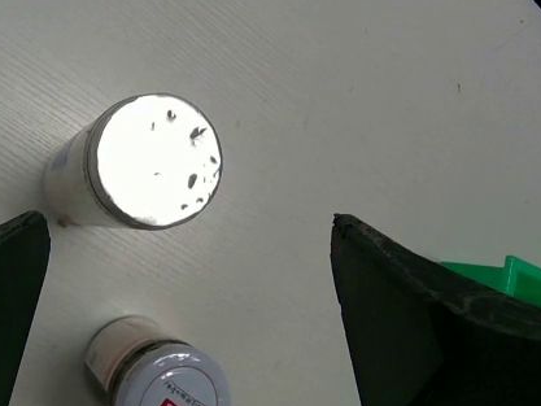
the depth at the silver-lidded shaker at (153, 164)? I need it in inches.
8.2 inches
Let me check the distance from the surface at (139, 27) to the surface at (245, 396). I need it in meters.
0.286 meters
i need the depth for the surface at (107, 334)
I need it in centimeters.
32.1 centimeters
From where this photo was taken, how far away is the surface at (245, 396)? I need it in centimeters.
39.5 centimeters
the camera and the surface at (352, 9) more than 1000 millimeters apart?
No
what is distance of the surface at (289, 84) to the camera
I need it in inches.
16.7 inches
